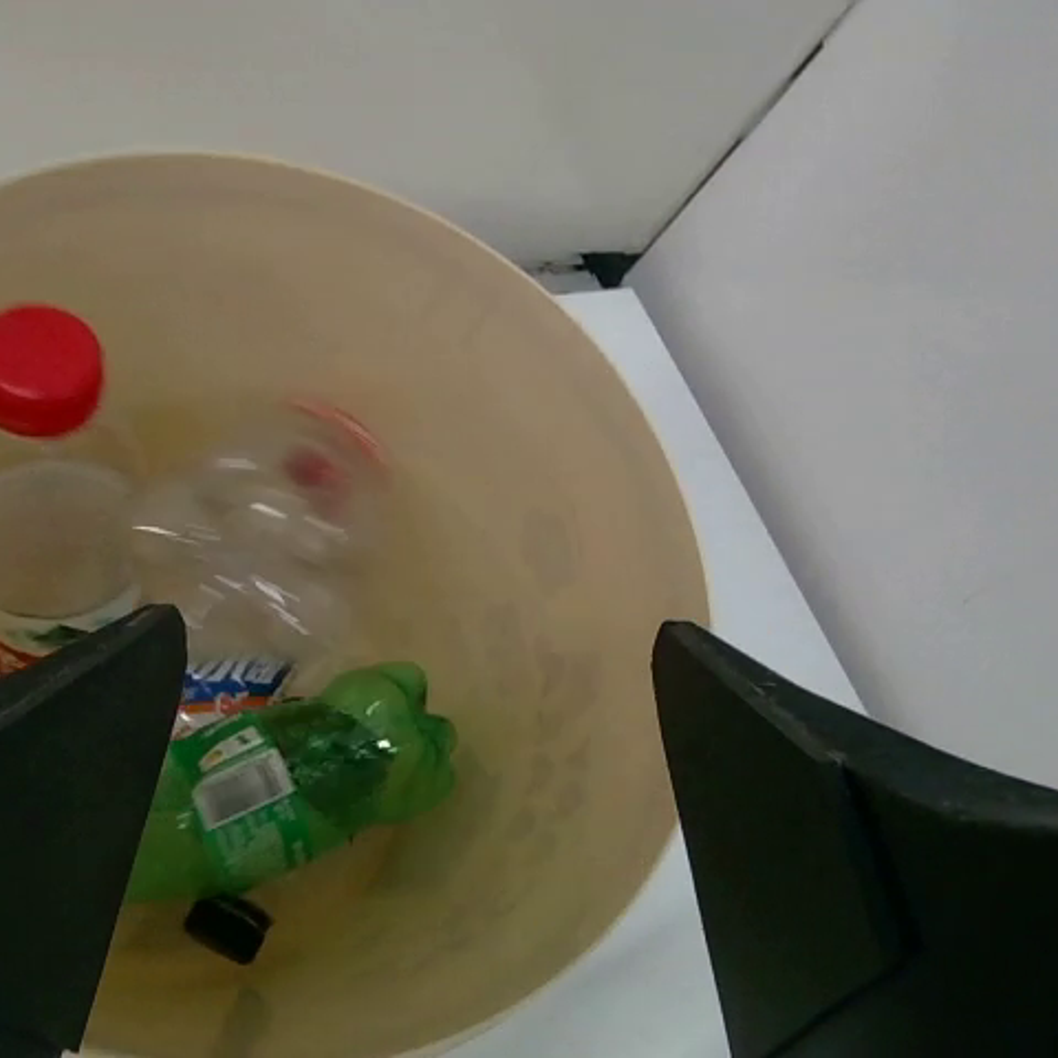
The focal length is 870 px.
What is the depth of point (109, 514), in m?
0.273
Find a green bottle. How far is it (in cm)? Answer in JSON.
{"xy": [294, 768], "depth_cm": 30.3}
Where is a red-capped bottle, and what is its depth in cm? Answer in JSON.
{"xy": [36, 516], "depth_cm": 25.3}
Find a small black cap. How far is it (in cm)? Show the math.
Position in the image: (225, 929)
Opposite edges: (192, 907), (263, 943)
Span in the image = sqrt((263 - 192)^2 + (943 - 907)^2) = 80 px
True span ≈ 2.7 cm
Depth = focal length * true span / span in the image = 870 * 2.7 / 80 = 29.4 cm
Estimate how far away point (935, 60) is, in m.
0.503
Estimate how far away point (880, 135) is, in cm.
53.8
